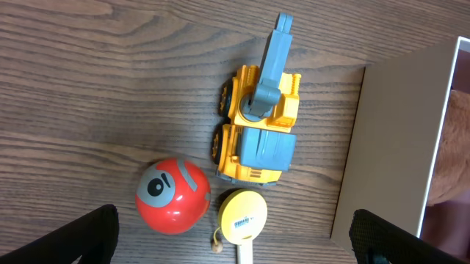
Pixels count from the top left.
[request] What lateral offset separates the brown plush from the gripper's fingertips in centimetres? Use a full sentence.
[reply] The horizontal offset in the image from the tool tip to the brown plush is 16.7 cm to the right.
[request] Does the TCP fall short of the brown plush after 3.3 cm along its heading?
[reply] yes
